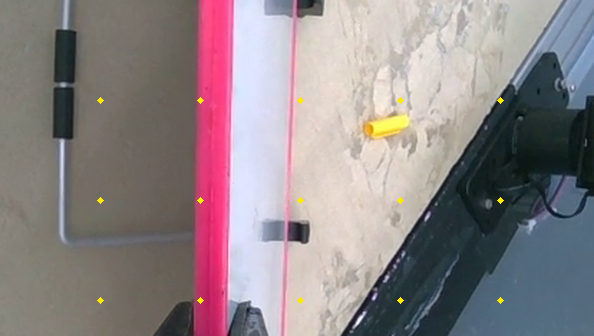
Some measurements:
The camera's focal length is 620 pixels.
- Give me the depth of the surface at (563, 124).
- about 0.579 m
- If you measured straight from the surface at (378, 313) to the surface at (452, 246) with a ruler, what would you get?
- about 0.110 m
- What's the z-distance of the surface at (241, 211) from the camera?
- about 0.127 m
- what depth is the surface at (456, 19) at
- about 0.556 m
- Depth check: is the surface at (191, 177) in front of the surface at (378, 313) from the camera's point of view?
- yes
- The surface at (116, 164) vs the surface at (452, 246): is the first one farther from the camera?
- no
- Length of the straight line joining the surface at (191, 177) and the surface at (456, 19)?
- about 0.301 m
